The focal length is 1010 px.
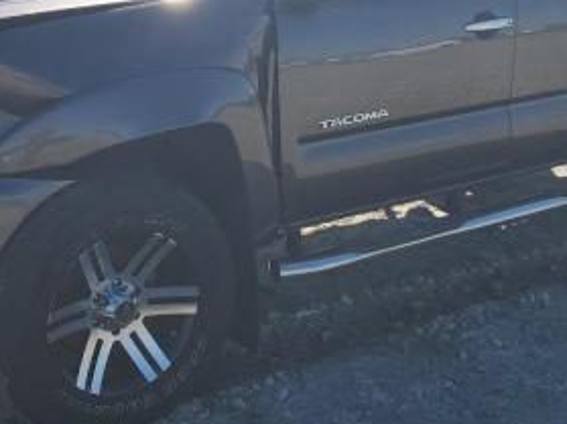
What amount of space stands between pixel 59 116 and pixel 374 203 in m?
1.51

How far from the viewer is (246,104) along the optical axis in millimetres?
3400

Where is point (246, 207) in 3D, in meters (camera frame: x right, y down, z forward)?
(-0.13, -0.02, 3.56)

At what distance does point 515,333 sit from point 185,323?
1.53 m

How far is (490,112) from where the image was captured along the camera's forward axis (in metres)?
4.26

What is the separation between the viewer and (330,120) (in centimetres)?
370

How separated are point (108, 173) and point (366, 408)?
4.16 feet

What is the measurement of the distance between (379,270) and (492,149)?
894 millimetres

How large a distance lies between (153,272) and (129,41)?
79 cm

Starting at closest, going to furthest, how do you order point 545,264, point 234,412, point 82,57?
point 82,57 → point 234,412 → point 545,264

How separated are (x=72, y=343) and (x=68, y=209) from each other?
0.48 meters

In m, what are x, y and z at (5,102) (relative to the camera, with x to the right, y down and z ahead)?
(-0.81, -0.32, 2.93)

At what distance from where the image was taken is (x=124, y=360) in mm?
3446

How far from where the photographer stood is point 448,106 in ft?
13.4

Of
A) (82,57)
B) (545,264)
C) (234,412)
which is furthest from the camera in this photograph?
(545,264)

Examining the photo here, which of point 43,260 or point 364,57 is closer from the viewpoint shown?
point 43,260

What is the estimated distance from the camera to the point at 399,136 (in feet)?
12.9

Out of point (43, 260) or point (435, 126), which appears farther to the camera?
point (435, 126)

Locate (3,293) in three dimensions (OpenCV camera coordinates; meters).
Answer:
(-0.84, 0.24, 3.02)

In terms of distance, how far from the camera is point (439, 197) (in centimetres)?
467

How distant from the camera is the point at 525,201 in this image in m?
4.66

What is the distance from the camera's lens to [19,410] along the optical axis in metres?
3.19

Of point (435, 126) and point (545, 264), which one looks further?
point (545, 264)
